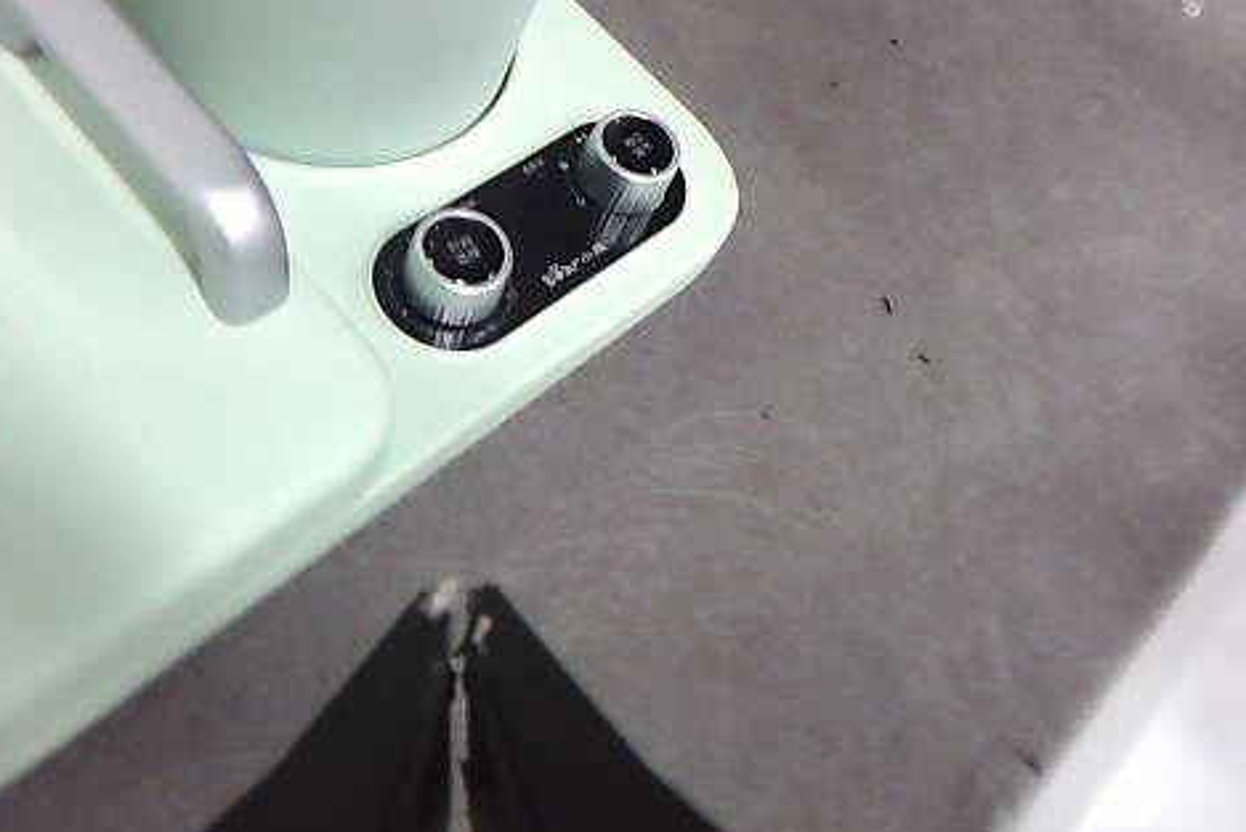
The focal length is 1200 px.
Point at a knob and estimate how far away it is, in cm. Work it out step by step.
Position in the image: (458, 259)
Edge pixels: (438, 325), (475, 214)
Size in the image = sqrt((475 - 438)^2 + (325 - 214)^2) = 117 px
Real size: about 3.7 cm
Depth = focal length * real size / size in the image = 1200 * 3.7 / 117 = 37.9 cm
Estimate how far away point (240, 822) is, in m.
0.080
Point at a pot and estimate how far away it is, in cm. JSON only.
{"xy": [328, 51], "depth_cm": 35.6}
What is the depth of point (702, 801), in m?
0.388
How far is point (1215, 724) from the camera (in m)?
0.443
